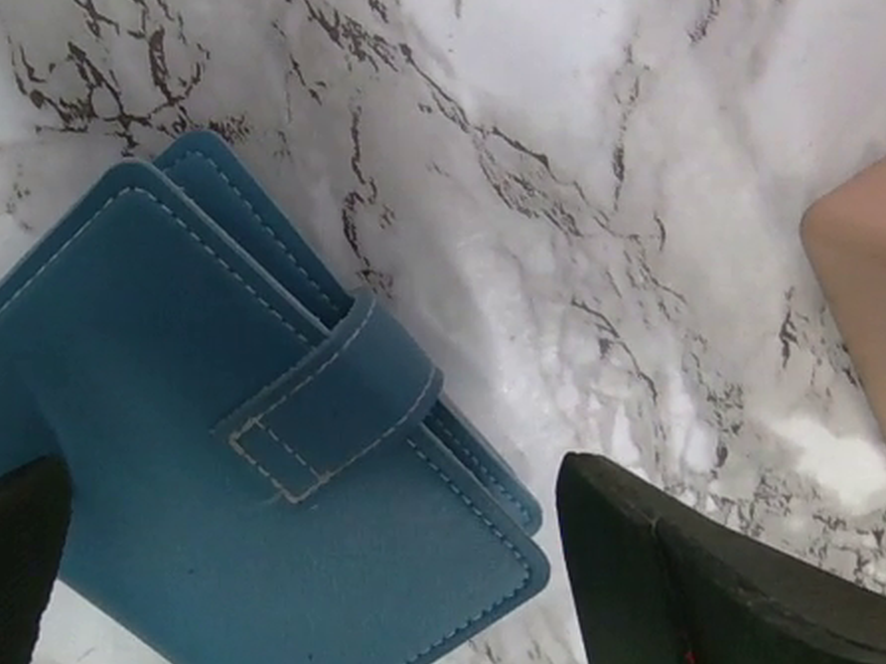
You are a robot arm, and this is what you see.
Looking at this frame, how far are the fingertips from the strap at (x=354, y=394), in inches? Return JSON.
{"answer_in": 0.7}
